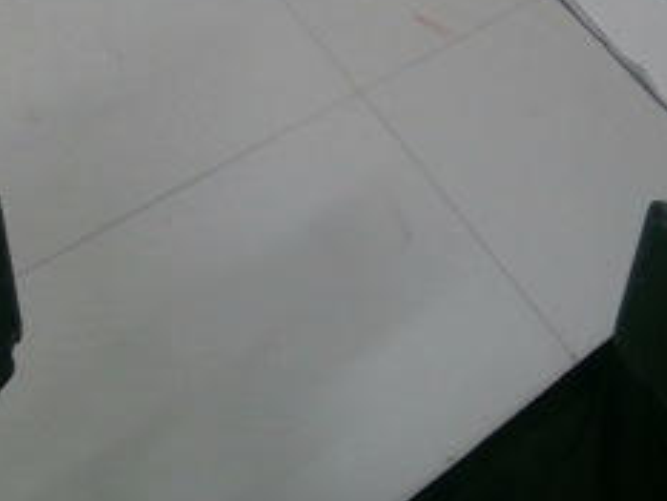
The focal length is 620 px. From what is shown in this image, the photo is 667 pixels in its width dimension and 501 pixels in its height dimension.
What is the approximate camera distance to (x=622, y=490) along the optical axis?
17.2cm

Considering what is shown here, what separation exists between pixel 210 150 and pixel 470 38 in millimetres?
104

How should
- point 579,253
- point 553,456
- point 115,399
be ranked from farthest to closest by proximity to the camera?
point 579,253, point 553,456, point 115,399

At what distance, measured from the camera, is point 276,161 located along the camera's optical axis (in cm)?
19.0

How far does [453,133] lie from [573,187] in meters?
0.043

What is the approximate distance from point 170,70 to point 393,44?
3.02 inches

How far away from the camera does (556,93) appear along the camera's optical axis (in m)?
0.225

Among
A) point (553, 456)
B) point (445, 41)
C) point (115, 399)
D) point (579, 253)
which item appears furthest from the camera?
point (445, 41)

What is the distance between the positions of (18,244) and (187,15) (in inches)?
3.72

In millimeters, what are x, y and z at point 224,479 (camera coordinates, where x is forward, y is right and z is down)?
(151, -27, 57)

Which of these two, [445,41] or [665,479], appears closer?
[665,479]

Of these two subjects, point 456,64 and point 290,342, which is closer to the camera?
point 290,342

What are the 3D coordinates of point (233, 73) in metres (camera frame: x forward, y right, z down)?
(0.200, -0.033, -0.057)

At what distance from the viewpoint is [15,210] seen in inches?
6.52

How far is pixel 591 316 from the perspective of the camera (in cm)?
19.4

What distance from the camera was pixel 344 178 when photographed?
0.634 feet

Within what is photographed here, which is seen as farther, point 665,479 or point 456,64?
point 456,64

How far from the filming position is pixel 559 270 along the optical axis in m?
0.198

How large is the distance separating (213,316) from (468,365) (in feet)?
0.239

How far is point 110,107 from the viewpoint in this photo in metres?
0.185

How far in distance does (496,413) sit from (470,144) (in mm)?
87

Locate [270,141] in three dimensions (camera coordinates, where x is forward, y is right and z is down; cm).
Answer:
(19.3, -2.0, -3.3)

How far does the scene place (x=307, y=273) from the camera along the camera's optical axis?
0.178 m
